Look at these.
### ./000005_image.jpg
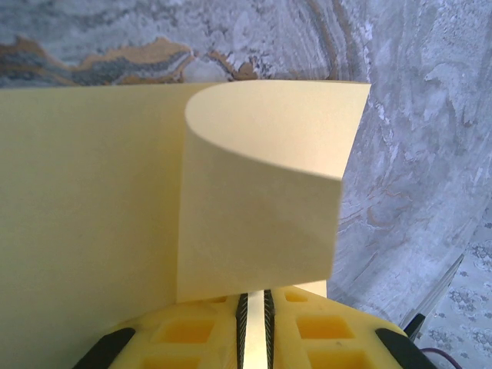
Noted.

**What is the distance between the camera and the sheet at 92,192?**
Approximately 0.051 m

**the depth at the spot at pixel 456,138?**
Approximately 0.200 m

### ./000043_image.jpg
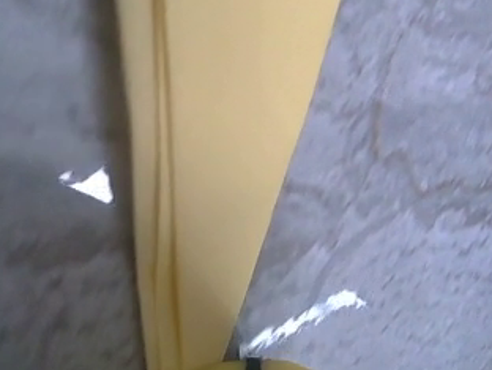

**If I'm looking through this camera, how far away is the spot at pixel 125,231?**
Approximately 0.073 m

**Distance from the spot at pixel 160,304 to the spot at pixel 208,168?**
Approximately 0.018 m

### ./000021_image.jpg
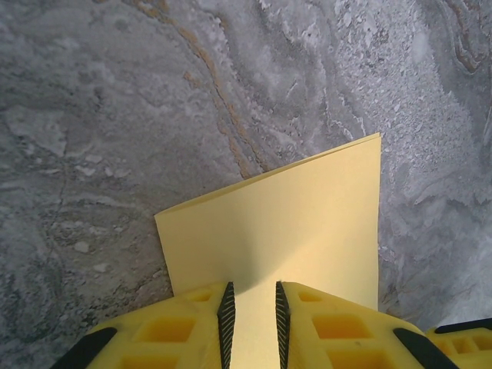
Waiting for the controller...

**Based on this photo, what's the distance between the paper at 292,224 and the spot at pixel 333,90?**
Approximately 0.047 m

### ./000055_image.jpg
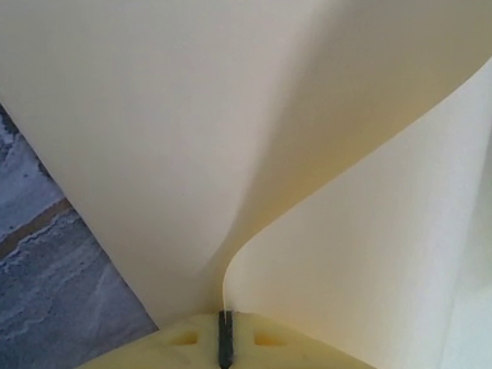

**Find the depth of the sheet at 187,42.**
Approximately 0.083 m

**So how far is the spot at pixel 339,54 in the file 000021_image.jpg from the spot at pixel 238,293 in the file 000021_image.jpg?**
Approximately 0.085 m

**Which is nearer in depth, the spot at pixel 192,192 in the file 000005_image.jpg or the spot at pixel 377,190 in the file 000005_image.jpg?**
The spot at pixel 192,192 in the file 000005_image.jpg

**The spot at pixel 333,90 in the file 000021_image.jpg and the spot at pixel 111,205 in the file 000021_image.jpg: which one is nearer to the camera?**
The spot at pixel 111,205 in the file 000021_image.jpg

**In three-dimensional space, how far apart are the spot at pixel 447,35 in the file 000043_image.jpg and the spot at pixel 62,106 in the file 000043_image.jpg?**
Approximately 0.068 m

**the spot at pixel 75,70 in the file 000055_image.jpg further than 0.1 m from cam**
No

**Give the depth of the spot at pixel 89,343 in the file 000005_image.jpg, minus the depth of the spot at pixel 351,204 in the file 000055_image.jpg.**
-0.039 m

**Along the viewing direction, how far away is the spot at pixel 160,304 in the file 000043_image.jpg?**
Approximately 0.078 m

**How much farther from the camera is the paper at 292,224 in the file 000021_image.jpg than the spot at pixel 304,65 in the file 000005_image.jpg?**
0.030 m

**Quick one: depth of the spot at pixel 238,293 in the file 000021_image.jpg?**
Approximately 0.097 m

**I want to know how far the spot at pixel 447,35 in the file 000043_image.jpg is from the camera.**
Approximately 0.102 m

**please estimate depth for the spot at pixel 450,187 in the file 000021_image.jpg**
Approximately 0.176 m

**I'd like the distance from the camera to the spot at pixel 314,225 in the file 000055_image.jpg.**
Approximately 0.099 m

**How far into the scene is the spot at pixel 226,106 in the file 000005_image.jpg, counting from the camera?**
Approximately 0.062 m

